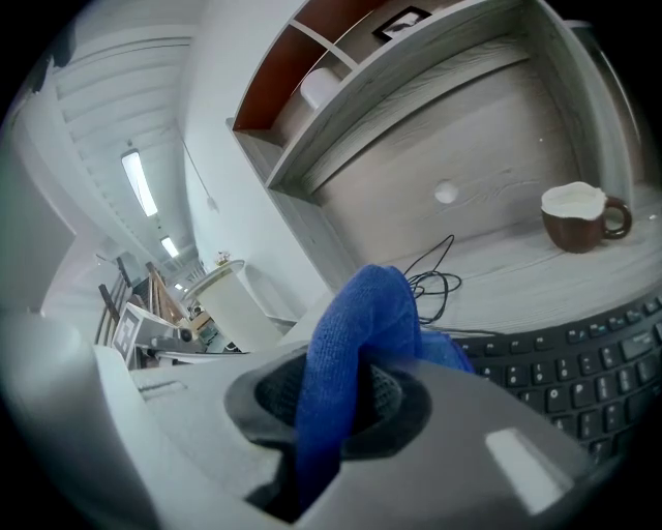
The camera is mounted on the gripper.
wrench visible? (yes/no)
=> no
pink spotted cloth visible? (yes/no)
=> no
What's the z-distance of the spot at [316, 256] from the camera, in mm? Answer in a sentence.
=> Looking through the camera, the spot at [316, 256] is about 397 mm away.
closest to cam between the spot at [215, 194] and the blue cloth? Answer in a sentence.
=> In the depth comparison of the spot at [215, 194] and the blue cloth, the closer one is the blue cloth.
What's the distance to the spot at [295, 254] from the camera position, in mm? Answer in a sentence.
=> Looking through the camera, the spot at [295, 254] is about 771 mm away.
